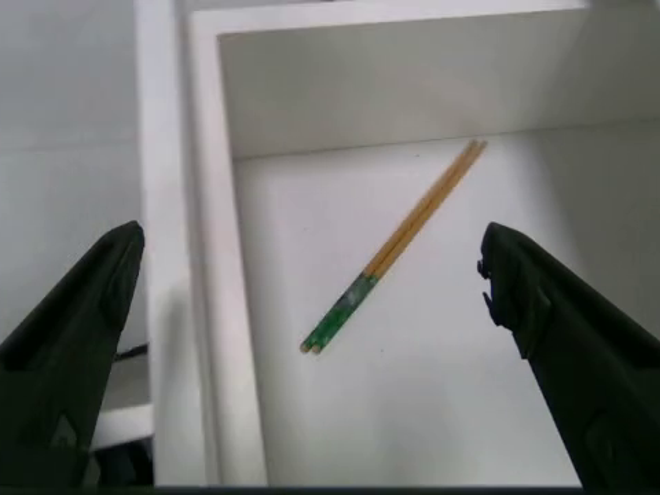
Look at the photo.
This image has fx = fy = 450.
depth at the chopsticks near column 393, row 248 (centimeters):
36
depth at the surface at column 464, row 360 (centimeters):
34
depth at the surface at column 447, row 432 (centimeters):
33
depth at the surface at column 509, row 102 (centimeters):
37
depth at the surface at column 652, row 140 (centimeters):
42
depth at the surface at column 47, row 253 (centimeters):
72
